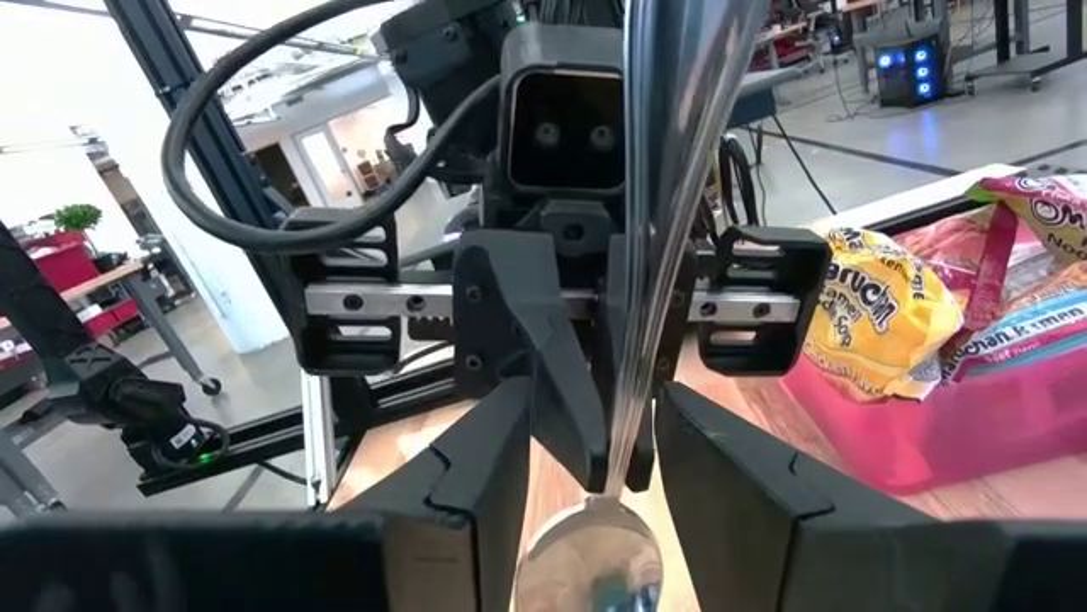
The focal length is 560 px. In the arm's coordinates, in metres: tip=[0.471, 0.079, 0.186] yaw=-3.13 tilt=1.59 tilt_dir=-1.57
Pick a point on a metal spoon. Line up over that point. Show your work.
Metal spoon: at (590, 568)
Where the gripper would land: (614, 447)
Error right in the image ≈ -0.016 m
Error up in the image ≈ 0.003 m
Image right, in the arm's axes = (cos(yaw), sin(yaw)) = (cos(-3.13), sin(-3.13)) = (-1.000, -0.012)
Image up, in the arm's axes = (-sin(yaw), cos(yaw)) = (0.012, -1.000)
Move = error right · image right + error up · image up = -0.016 · (-1.000, -0.012) + 0.003 · (0.012, -1.000) = (0.016, -0.003) m
Goal = tip + move = (0.471, 0.079) + (0.016, -0.003) = (0.487, 0.076) m
Distance to move = √(0.016² + (-0.003)²) = 0.016 m
Lined up to begin with (within 0.02 m)? 0.016 < 0.02, so yes
